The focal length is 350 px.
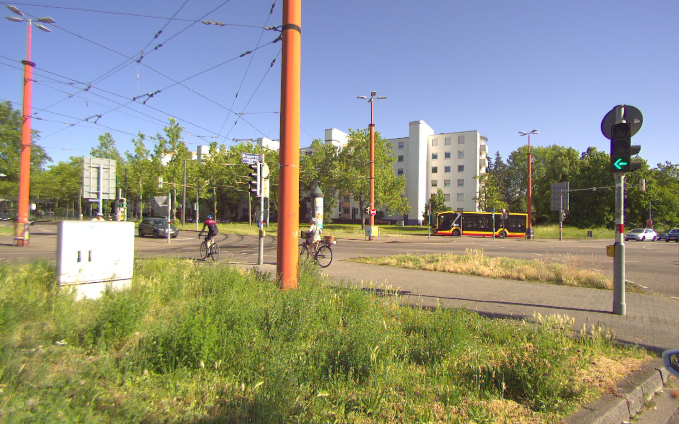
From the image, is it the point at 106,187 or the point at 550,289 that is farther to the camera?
the point at 106,187

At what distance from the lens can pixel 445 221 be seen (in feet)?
150

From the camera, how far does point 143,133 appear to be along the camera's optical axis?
50.9m

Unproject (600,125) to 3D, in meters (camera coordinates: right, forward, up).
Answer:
(4.68, 6.30, 1.54)

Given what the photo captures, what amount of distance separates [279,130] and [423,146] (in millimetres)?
68679

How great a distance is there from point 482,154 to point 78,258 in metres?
82.7

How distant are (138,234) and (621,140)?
107 ft

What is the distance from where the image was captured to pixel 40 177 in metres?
75.1

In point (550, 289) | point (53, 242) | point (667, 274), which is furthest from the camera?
point (667, 274)

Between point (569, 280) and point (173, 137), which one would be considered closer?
point (569, 280)

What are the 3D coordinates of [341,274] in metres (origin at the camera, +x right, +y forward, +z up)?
(-0.03, 9.49, -1.58)

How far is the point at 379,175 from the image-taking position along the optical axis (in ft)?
173

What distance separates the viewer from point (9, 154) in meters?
54.9

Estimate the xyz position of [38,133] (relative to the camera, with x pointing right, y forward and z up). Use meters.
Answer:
(-53.30, 61.00, 13.62)

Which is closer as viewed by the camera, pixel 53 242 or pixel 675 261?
pixel 53 242

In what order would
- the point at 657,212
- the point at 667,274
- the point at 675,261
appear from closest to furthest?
the point at 667,274 < the point at 675,261 < the point at 657,212

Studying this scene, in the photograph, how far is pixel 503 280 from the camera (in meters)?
8.87

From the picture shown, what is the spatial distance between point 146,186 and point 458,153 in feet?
210

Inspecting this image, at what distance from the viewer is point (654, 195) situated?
59.4m

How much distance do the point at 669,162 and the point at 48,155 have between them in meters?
115

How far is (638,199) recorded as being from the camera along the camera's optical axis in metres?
59.1

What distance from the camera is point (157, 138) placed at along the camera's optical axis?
145 ft

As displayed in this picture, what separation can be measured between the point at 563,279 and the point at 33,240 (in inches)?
1106
